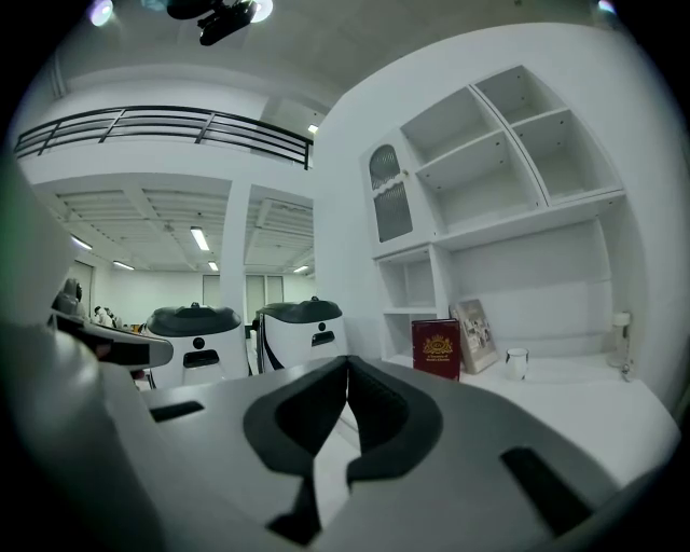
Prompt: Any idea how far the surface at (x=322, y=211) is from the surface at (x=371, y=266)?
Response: 103.7 cm

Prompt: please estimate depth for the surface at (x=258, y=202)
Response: 224.5 cm

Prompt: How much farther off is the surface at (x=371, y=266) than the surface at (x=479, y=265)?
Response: 55.6 cm

